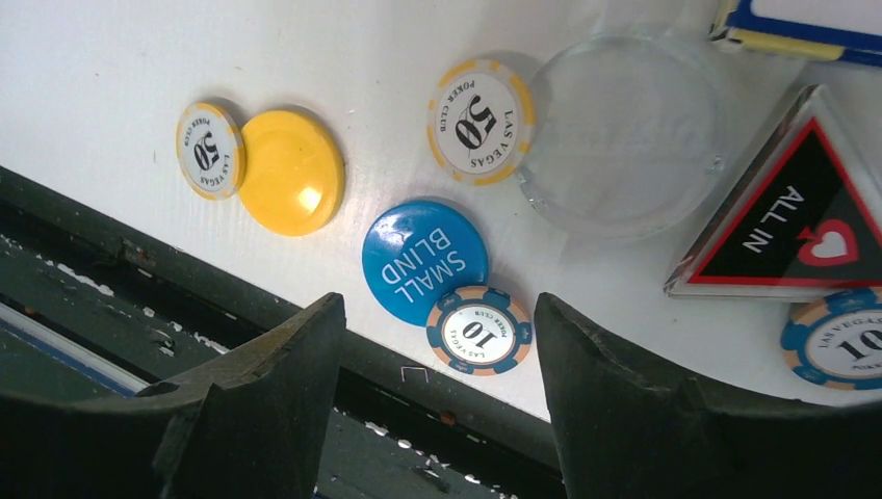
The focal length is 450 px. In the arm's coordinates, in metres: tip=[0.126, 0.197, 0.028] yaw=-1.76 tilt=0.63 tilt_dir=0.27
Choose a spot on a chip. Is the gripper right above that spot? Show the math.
Chip: pixel (478, 327)
Going straight down, the gripper lands at: (458, 276)
Error right in the image ~ 0.010 m
Error up in the image ~ -0.019 m
Image right, in the arm's axes = (cos(yaw), sin(yaw)) = (cos(-1.76), sin(-1.76)) = (-0.188, -0.982)
Image up, in the arm's axes = (-sin(yaw), cos(yaw)) = (0.982, -0.188)
Move = error right * image right + error up * image up = 0.010 * (-0.188, -0.982) + (-0.019) * (0.982, -0.188) = (-0.021, -0.006) m
New position = tip + move = (0.126, 0.197) + (-0.021, -0.006) = (0.105, 0.191) m
Length of the move = sqrt((-0.021)**2 + (-0.006)**2) = 0.022 m
Lined up (within 0.02 m)? 0.022 >= 0.02, so no
